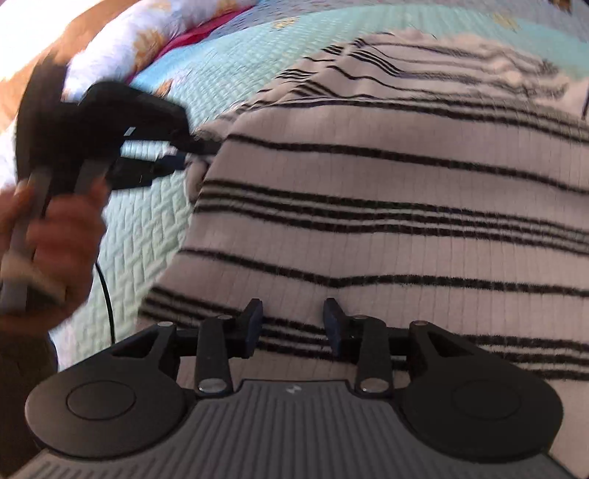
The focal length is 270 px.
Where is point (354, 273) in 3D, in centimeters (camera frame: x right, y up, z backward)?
(3.3, -1.7, -14.3)

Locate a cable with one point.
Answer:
(107,295)

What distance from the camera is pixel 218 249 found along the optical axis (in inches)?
6.48

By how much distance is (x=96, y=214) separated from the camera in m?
0.138

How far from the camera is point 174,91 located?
19.96 inches

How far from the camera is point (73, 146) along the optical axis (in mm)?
116

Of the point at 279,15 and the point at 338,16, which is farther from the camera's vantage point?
the point at 279,15

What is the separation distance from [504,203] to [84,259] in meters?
0.259

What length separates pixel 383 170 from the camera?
0.159 metres

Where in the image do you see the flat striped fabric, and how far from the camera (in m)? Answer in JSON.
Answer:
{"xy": [387, 206], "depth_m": 0.153}

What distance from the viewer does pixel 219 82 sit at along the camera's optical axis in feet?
1.425

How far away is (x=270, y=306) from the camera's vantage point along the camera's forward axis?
14.7cm

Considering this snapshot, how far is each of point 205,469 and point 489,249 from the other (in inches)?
6.29

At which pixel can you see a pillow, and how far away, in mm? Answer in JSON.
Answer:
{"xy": [122, 48], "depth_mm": 636}

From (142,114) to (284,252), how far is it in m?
0.126

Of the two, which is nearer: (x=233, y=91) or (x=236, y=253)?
(x=236, y=253)

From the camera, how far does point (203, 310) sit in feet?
0.495

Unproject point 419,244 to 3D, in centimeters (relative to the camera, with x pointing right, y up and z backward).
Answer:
(6.9, -0.1, -14.0)

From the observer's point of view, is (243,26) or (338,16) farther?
(243,26)

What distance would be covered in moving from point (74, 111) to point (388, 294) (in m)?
0.205
